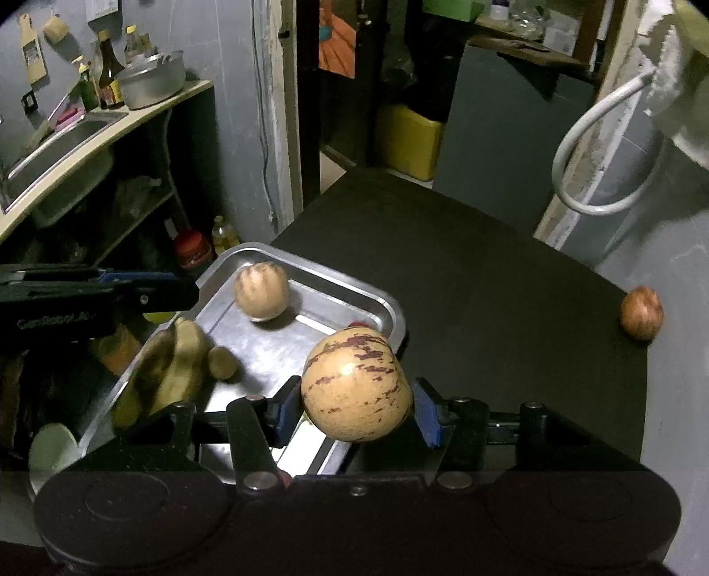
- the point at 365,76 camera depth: 1210 millimetres
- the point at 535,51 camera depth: 652 millimetres
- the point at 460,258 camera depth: 369 millimetres
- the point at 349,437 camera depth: 124 millimetres
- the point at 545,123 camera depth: 759 millimetres
